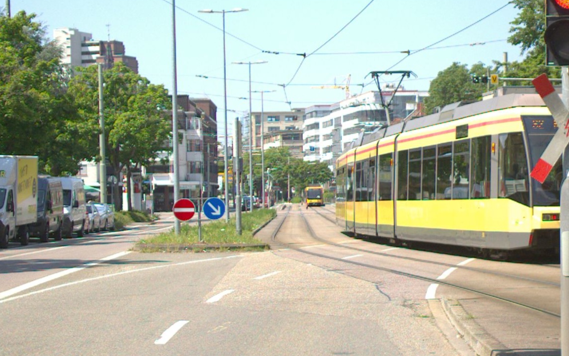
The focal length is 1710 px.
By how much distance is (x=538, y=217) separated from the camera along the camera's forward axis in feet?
106

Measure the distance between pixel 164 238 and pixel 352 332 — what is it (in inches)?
1125

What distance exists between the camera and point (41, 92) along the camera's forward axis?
63.4 meters

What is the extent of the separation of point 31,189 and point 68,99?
1545 centimetres

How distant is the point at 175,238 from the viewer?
45.6 metres

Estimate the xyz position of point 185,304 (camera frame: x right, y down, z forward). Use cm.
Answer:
(-131, 167, 2273)

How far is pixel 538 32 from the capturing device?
6007 centimetres

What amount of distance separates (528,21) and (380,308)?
39882 millimetres

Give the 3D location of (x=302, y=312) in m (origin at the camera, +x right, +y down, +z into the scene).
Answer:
(0.22, 1.62, 20.73)

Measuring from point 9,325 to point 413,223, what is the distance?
25.6 m

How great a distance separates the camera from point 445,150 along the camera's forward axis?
40.5 metres

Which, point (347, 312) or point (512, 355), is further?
point (347, 312)

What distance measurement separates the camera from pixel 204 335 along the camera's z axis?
17.9m

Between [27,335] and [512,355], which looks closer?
[512,355]

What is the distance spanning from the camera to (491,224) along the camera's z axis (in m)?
35.1

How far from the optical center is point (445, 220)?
39.8 metres

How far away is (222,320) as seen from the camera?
19867mm

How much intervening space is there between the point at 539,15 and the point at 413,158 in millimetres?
16797

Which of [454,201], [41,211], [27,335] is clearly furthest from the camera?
[41,211]

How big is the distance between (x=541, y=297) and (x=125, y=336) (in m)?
6.49

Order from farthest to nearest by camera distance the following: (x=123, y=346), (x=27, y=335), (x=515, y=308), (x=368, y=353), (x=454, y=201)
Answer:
(x=454, y=201)
(x=515, y=308)
(x=27, y=335)
(x=123, y=346)
(x=368, y=353)

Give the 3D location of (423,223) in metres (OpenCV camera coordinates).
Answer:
(3.49, 1.14, 42.78)

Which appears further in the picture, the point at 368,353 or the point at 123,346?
the point at 123,346
